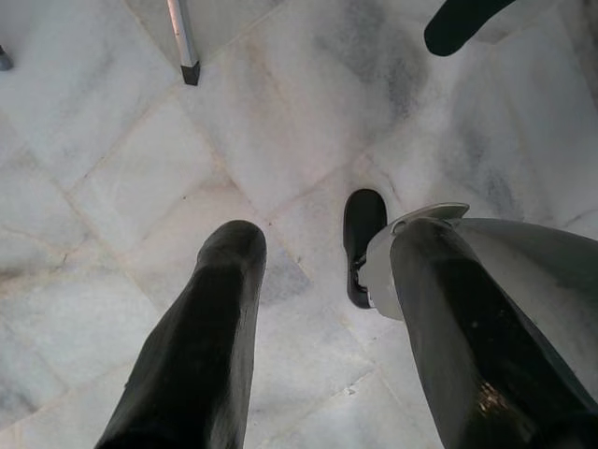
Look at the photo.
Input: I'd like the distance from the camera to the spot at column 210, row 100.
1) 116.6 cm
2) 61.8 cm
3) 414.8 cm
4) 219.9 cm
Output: 2
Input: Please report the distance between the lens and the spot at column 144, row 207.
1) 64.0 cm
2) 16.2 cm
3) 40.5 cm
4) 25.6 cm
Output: 1
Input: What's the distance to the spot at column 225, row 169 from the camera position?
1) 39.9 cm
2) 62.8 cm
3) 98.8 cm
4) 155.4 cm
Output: 2
